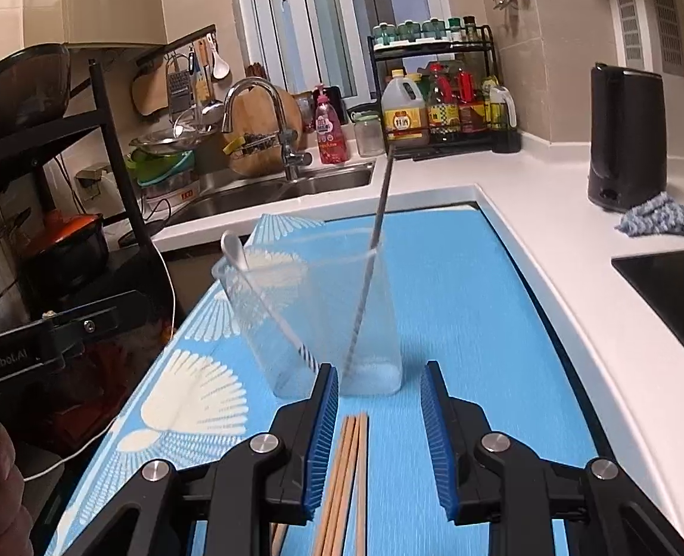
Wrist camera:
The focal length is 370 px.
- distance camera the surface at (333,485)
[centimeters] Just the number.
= 25.8
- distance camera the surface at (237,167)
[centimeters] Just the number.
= 128.3
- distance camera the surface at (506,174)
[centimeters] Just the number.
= 75.2
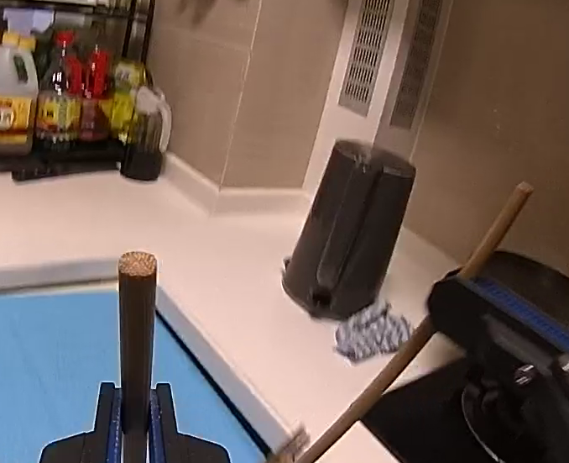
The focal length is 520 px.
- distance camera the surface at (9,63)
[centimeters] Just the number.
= 88.8
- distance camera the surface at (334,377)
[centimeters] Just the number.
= 64.0
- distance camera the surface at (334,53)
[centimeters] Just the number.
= 101.3
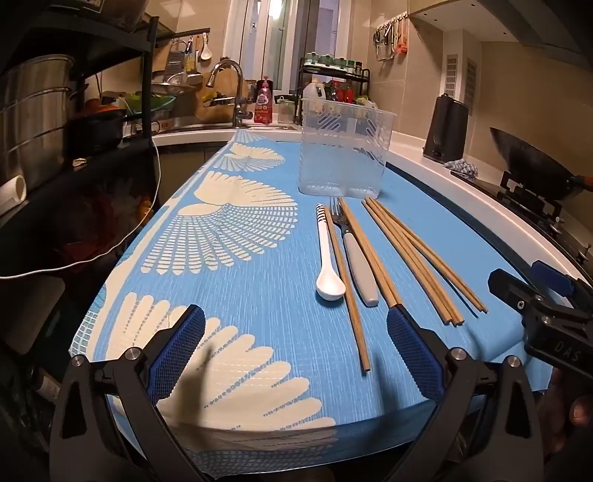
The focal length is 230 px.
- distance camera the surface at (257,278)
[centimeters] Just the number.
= 18.6
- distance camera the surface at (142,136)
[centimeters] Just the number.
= 63.8
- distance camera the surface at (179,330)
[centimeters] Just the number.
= 8.3
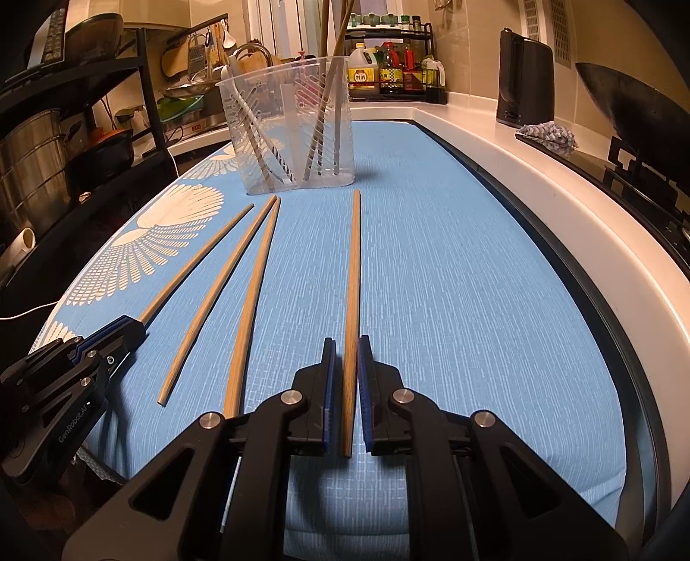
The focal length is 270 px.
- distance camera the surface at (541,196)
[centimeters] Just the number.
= 17.6
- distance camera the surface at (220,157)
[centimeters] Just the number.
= 46.6
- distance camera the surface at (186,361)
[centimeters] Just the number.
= 12.6
